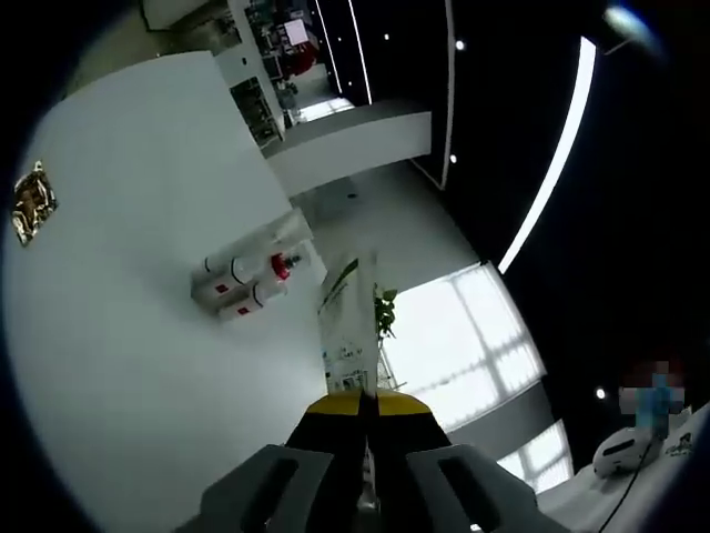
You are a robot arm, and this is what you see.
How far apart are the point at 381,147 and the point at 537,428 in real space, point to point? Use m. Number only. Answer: 3.94
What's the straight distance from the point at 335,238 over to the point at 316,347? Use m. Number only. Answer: 2.50
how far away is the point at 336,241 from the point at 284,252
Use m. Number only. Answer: 2.84
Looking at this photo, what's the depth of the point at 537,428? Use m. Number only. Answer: 1.83
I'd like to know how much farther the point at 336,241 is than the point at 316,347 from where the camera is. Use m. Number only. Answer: 2.34
